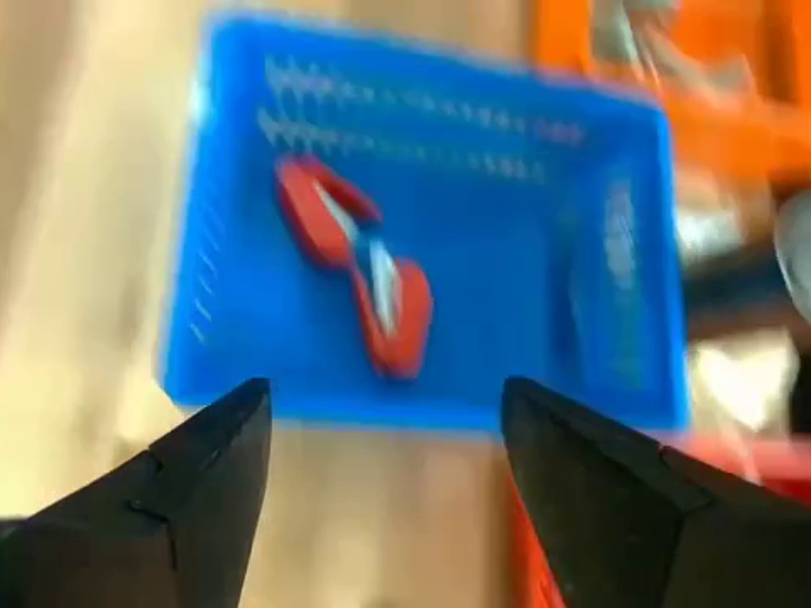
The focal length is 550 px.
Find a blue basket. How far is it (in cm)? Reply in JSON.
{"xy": [604, 220], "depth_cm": 19.7}
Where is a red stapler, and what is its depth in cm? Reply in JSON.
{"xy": [359, 269], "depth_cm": 19.9}
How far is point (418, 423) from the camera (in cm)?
14.6
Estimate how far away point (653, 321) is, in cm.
17.5
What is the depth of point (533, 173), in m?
0.220
